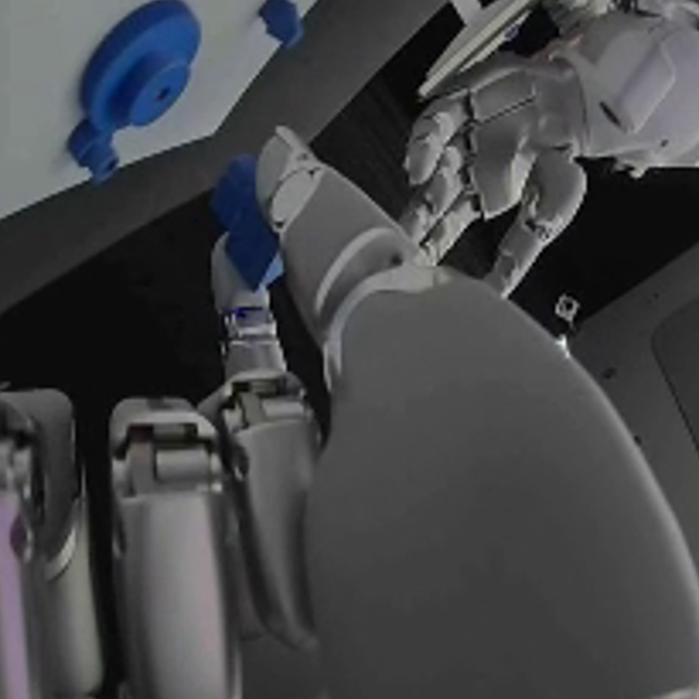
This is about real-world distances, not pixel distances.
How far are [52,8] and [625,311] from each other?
3254 millimetres

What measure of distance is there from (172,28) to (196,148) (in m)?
0.21

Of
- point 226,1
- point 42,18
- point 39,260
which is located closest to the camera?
point 42,18

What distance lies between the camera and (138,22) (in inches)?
6.03

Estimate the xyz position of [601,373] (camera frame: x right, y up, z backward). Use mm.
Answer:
(1485, -110, -2467)

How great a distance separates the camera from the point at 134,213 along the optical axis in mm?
368

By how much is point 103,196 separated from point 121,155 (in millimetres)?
56

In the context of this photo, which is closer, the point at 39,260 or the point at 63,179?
the point at 63,179

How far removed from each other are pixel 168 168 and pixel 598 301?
328.1 centimetres

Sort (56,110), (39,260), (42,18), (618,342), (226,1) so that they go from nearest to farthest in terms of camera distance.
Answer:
1. (42,18)
2. (56,110)
3. (226,1)
4. (39,260)
5. (618,342)

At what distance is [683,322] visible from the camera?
220.7 centimetres

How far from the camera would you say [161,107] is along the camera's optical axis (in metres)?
0.20

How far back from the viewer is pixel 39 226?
240mm

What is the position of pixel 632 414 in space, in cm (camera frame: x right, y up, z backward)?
(144.7, -26.3, -208.1)

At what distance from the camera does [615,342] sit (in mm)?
2597

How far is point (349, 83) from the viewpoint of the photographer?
60.8 cm

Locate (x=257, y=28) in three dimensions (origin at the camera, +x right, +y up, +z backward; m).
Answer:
(-0.057, 0.158, -0.254)

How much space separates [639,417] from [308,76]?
2242 millimetres

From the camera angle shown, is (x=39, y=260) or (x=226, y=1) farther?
(x=39, y=260)

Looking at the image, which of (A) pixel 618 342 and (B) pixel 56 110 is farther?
(A) pixel 618 342

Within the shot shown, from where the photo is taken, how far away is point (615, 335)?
2.64 metres

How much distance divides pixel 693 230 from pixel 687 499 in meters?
1.86

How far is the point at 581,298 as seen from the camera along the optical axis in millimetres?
3018
